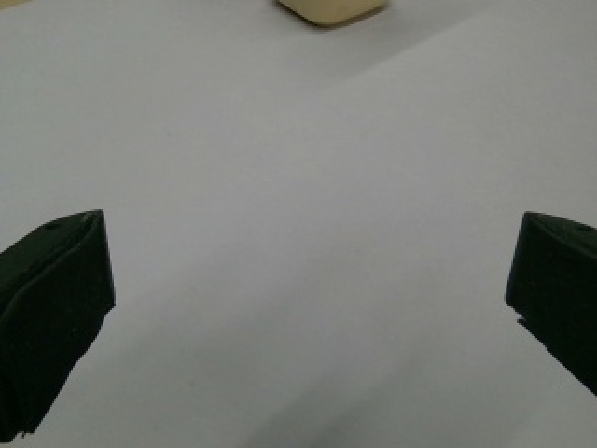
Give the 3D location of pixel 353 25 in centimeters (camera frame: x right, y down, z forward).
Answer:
(4.0, -14.7, 30.1)

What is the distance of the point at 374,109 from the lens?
0.24 meters

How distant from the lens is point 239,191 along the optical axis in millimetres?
203

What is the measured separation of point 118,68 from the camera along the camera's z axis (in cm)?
26.9

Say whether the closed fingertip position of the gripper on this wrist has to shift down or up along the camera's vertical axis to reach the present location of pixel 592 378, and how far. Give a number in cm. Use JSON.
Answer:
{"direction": "down", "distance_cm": 2.6}

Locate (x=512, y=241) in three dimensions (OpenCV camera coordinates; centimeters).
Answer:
(9.6, 0.8, 18.6)

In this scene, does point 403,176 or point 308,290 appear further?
point 403,176

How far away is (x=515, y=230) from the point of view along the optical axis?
7.47 inches

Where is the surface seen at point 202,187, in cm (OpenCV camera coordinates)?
(-4.9, -1.8, 20.4)

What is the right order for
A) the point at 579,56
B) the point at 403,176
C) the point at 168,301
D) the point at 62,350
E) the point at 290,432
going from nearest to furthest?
the point at 62,350 < the point at 290,432 < the point at 168,301 < the point at 403,176 < the point at 579,56

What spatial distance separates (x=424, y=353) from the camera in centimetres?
15.5

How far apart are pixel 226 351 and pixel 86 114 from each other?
0.17 m

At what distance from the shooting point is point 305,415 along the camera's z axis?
14.1 centimetres

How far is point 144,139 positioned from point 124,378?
5.26 inches

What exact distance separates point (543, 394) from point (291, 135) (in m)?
0.17

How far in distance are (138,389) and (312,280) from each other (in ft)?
0.26

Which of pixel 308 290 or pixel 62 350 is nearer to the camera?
pixel 62 350

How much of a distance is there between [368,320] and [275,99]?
14.8 cm

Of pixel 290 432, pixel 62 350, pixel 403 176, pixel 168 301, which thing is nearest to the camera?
pixel 62 350

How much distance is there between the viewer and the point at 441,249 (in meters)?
0.18

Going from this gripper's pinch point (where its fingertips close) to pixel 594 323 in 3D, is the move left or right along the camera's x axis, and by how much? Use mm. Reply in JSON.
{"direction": "right", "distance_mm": 48}

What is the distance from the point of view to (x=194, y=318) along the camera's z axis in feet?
0.53

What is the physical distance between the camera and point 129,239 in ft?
0.60

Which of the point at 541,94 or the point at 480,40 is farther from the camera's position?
the point at 480,40

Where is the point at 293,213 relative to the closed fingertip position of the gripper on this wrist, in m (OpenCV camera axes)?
(-0.008, -0.007, 0.083)

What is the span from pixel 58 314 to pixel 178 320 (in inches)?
3.67

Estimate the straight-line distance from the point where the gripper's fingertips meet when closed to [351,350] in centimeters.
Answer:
6.5
